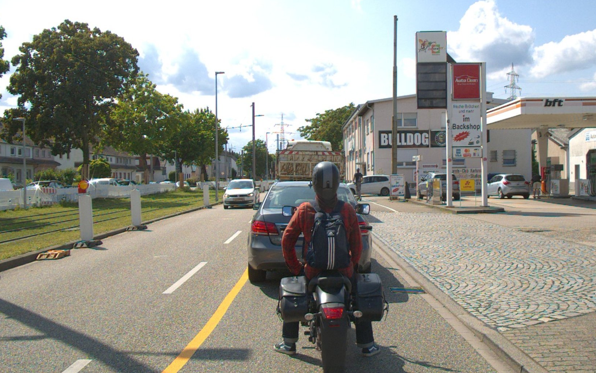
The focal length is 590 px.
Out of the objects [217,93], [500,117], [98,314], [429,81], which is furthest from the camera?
[217,93]

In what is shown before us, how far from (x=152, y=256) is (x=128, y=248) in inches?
76.2

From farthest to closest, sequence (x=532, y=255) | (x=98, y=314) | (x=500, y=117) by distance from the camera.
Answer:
(x=500, y=117)
(x=532, y=255)
(x=98, y=314)

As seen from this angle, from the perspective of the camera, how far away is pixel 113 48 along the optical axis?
39.9 m

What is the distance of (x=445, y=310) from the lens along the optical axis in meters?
7.01

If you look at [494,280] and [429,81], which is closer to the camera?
[494,280]

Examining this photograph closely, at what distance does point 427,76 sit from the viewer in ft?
83.2

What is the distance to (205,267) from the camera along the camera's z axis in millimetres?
10248

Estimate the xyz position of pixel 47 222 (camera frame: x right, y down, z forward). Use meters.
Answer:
(-9.65, 1.33, 23.11)

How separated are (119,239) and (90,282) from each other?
699 centimetres

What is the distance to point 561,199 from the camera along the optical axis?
31.4 metres

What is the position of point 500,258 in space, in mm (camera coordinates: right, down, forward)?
(3633, 1223, 10402)

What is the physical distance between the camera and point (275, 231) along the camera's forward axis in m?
7.99

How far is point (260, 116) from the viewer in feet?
229

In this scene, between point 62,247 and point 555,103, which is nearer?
point 62,247

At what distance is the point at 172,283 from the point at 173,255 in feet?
11.8

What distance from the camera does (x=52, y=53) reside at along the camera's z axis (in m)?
39.9

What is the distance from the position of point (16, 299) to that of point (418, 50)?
20.5m

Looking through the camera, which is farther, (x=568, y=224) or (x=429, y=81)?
(x=429, y=81)

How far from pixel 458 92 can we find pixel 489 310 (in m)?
19.9

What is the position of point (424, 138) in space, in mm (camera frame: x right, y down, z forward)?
(10745, -3853, 49394)

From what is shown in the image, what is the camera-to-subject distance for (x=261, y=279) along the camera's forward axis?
874 cm

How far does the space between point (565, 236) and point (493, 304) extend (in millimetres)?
7455
